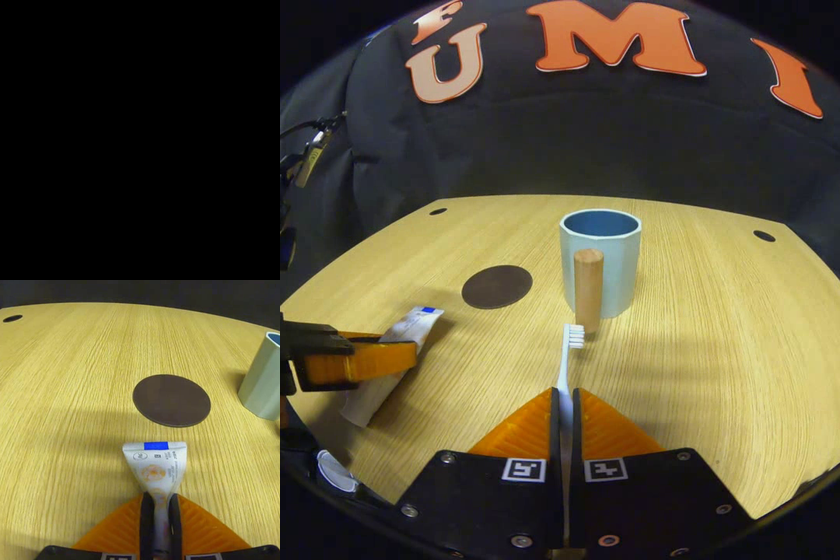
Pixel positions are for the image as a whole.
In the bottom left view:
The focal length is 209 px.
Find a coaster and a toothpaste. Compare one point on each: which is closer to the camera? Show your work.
Coaster: pixel (171, 400), depth ≈ 23.1 cm
Toothpaste: pixel (156, 468), depth ≈ 13.3 cm
Compare the depths: 13.3 < 23.1
Closer to the camera: toothpaste
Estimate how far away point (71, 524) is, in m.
0.12
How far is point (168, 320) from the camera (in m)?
0.42
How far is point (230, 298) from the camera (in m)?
0.48
